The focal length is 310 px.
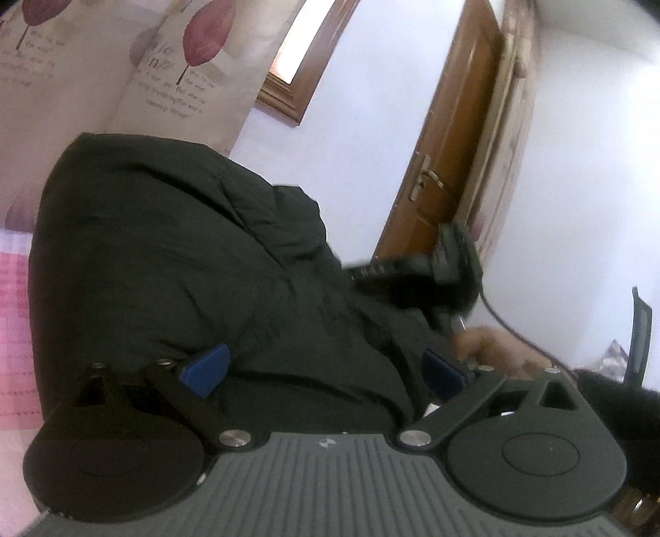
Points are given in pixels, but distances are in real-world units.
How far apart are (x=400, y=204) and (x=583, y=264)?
3.352 ft

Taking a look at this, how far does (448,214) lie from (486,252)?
27.2 centimetres

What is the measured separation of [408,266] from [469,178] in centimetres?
111.7

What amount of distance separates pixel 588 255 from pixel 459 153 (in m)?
0.828

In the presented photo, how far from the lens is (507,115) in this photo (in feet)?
3.542

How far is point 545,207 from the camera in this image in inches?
48.44

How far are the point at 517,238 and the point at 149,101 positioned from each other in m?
1.525

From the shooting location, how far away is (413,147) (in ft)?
2.916

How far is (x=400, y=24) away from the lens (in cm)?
63.0

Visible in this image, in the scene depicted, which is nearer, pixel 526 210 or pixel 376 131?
pixel 376 131

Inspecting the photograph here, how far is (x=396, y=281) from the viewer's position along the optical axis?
0.882 feet

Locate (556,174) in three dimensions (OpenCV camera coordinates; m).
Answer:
(1.169, -0.520, 1.201)

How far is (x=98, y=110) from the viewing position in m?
0.302

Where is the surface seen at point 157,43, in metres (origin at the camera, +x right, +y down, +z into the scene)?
(-0.237, -0.322, 0.287)

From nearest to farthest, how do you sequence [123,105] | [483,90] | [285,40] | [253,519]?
1. [253,519]
2. [123,105]
3. [285,40]
4. [483,90]

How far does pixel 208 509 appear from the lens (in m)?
0.038

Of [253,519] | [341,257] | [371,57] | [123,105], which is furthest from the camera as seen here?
[341,257]

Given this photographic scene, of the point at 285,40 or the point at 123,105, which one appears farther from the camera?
the point at 285,40

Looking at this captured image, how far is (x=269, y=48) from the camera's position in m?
0.440

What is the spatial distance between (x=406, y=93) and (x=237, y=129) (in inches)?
21.83

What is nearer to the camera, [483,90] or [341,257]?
[341,257]

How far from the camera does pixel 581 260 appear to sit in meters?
1.114

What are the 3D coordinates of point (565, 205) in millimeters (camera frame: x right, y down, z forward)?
(1178, -352, 1174)
